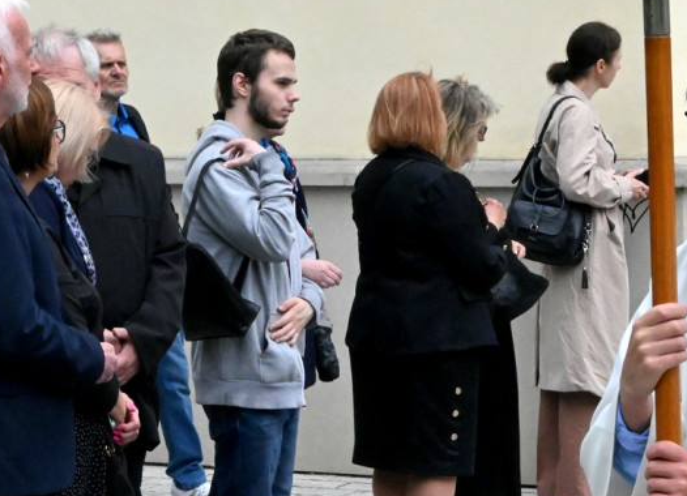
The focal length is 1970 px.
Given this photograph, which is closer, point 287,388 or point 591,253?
point 287,388

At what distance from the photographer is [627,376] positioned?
3.03 metres

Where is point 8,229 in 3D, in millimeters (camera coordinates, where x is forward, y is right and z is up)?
(4112, -705, 40)

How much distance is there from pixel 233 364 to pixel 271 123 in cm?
80

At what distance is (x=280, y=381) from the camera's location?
19.7 ft

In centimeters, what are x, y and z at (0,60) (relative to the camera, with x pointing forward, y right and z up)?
(429, -75, 41)

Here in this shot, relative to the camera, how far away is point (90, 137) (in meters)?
5.07

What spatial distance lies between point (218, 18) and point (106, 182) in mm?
4417

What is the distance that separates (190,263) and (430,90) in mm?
1247

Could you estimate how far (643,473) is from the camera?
311cm

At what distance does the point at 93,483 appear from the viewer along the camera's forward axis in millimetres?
4719

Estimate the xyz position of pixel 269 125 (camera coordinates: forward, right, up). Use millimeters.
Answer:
(6220, -233, 386)

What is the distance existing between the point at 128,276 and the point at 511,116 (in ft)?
13.5

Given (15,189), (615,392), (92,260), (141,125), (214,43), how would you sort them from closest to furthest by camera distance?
1. (615,392)
2. (15,189)
3. (92,260)
4. (141,125)
5. (214,43)

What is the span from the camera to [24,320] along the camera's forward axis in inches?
161

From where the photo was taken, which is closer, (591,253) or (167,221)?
(167,221)

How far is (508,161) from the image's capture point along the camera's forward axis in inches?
360

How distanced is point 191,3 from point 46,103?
17.2ft

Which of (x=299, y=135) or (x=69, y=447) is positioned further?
(x=299, y=135)

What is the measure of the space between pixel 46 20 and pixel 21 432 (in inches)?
241

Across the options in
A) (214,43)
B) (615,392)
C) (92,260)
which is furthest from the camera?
(214,43)

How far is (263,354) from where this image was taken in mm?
5969

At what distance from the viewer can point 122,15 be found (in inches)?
391
